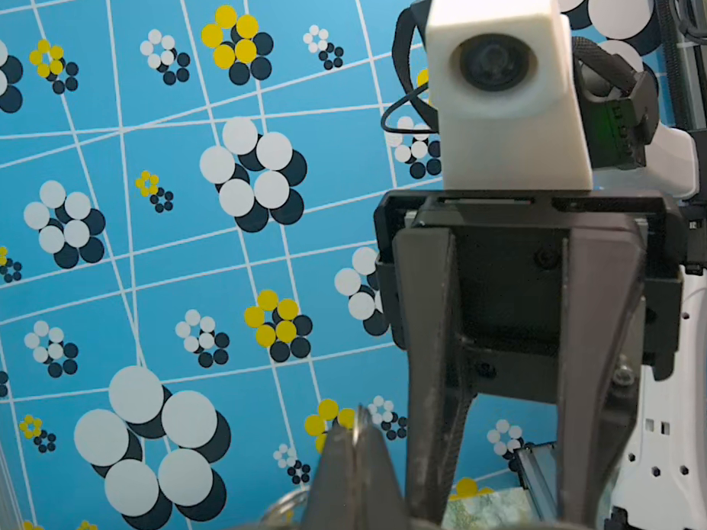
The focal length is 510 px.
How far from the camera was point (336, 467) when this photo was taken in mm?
86

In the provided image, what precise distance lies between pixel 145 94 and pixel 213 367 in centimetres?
35.4

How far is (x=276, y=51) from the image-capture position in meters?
0.610

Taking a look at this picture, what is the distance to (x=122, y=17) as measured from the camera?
1.978 feet

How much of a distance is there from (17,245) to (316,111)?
441 mm

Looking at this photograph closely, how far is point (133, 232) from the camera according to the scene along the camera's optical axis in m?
0.683

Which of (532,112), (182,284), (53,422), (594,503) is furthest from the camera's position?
(53,422)

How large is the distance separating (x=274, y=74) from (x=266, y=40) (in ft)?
0.136

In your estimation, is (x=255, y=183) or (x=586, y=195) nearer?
(x=586, y=195)

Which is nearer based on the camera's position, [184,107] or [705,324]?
[705,324]

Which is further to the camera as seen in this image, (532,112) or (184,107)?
(184,107)

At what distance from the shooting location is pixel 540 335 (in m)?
0.185

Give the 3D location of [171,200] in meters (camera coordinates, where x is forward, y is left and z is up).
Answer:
(0.669, 0.239, 0.084)

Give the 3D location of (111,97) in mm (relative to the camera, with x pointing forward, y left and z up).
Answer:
(632, 312, 205)

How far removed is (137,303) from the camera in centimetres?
71.1

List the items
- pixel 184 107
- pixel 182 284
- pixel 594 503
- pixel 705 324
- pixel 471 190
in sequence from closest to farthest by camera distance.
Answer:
pixel 594 503, pixel 471 190, pixel 705 324, pixel 184 107, pixel 182 284

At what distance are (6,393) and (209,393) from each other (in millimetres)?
286

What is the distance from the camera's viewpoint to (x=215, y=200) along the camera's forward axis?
26.27 inches

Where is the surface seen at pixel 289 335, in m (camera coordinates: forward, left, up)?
(0.717, 0.084, -0.081)

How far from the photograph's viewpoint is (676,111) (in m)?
0.611

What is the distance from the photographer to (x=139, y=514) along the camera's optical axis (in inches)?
31.38

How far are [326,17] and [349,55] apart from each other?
0.175 feet

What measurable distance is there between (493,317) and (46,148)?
2.199 feet
